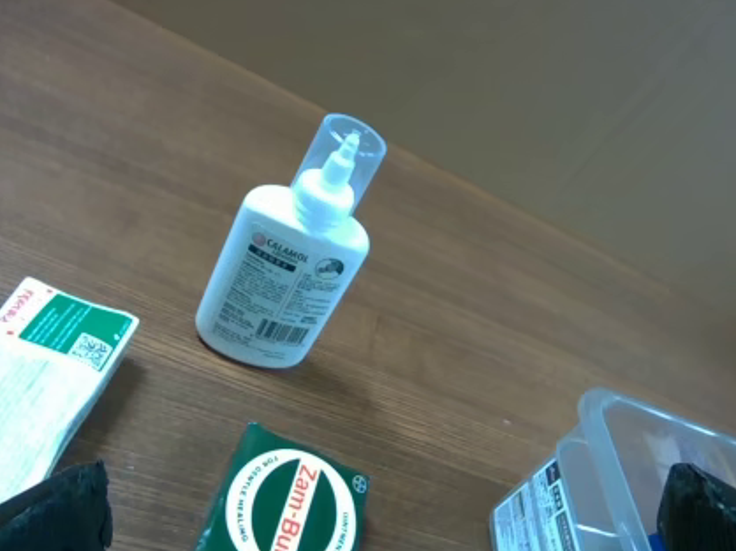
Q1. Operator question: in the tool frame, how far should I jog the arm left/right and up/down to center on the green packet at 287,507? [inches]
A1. left by 1.6 and down by 4.3

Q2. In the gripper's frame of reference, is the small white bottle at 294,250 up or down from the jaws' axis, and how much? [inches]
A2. down by 1.0

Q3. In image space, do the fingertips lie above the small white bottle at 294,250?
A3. No.

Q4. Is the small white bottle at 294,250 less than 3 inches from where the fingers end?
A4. No.

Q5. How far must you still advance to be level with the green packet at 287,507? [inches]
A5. 3.9

